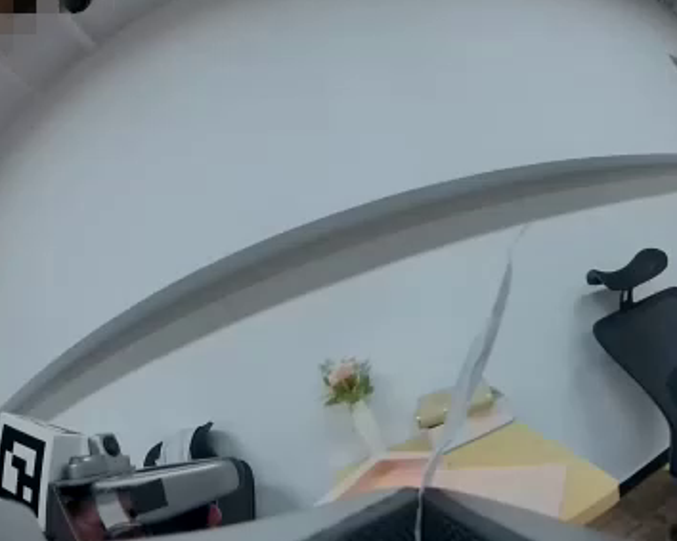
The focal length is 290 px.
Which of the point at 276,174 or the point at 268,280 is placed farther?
the point at 268,280

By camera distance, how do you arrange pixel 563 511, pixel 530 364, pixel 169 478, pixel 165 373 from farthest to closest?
pixel 165 373 → pixel 530 364 → pixel 563 511 → pixel 169 478

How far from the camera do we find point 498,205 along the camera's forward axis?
1.002 meters

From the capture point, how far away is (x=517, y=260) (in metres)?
0.945

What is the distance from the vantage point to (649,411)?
0.704 metres

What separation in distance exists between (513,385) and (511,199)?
2.360ft

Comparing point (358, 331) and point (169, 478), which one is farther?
point (358, 331)

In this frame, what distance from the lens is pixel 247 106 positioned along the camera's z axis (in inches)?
40.27

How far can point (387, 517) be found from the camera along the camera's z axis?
0.072m

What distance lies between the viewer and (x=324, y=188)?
2.983 ft

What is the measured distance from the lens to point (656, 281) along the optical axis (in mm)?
837

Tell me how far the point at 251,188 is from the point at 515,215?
36.42 inches

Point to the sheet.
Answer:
[482,337]

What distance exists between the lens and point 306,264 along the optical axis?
1.036m

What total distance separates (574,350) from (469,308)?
481mm

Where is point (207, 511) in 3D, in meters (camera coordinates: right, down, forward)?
(-0.120, 0.182, 0.183)

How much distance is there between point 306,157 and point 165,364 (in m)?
0.878

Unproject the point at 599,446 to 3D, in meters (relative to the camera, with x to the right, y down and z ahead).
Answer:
(1.063, 0.691, 0.719)
